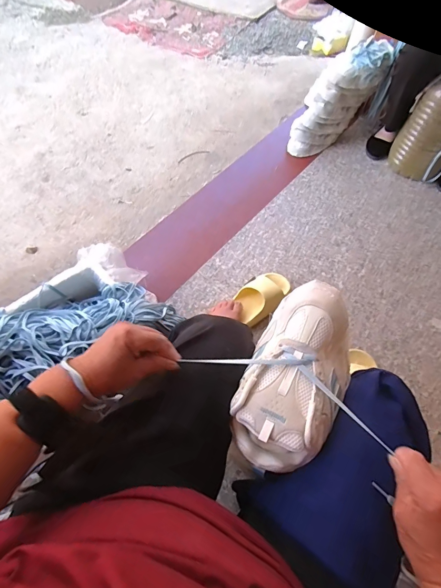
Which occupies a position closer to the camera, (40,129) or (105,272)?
(105,272)

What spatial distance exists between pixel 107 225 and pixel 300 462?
958 millimetres

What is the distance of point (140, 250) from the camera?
105.4cm

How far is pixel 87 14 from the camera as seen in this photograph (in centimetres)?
188.7

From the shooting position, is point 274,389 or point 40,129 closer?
point 274,389

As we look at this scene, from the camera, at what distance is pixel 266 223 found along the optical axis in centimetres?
111.8

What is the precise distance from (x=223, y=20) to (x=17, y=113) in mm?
1220

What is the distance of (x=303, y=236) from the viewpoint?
109.8 centimetres

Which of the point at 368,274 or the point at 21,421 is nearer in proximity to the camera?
the point at 21,421

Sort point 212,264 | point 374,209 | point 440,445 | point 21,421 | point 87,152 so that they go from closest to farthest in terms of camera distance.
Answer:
1. point 21,421
2. point 440,445
3. point 212,264
4. point 374,209
5. point 87,152

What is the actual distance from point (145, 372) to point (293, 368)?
177mm

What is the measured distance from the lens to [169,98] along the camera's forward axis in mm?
1516

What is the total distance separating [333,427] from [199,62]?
1.845 metres

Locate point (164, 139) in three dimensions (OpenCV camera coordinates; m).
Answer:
(-0.225, -0.623, 1.382)

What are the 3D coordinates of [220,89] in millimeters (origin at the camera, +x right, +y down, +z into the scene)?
(1, -922, 1548)

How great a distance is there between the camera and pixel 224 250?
1.065 m

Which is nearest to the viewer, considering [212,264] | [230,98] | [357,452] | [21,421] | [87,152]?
[21,421]

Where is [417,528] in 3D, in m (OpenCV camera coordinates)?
(0.179, 0.213, 0.313)

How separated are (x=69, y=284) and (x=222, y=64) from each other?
4.739 feet

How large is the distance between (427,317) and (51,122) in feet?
5.186

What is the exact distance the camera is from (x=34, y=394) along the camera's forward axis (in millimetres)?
341

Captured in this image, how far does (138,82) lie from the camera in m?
1.590

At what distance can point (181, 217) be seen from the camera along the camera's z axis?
1.120 m
